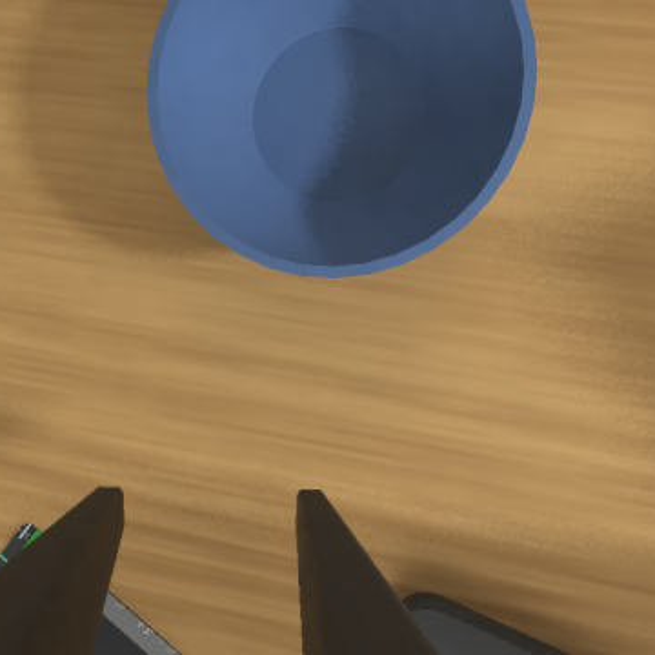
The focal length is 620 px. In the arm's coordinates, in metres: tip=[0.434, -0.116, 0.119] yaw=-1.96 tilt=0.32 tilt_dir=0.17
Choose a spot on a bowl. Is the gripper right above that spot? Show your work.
Bowl: at (339, 122)
Where the gripper would land: (257, 447)
Error right in the image ≈ 0.023 m
Error up in the image ≈ 0.099 m
Image right, in the arm's axes = (cos(yaw), sin(yaw)) = (cos(-1.96), sin(-1.96)) = (-0.379, -0.925)
Image up, in the arm's axes = (-sin(yaw), cos(yaw)) = (0.925, -0.379)
Move = error right × image right + error up × image up = 0.023 × (-0.379, -0.925) + 0.099 × (0.925, -0.379) = (0.083, -0.059) m
New position = tip + move = (0.434, -0.116) + (0.083, -0.059) = (0.517, -0.175) m
Length of the move = √(0.083² + (-0.059)²) = 0.102 m
Lined up (within 0.02 m)? 0.102 ≥ 0.02, so no
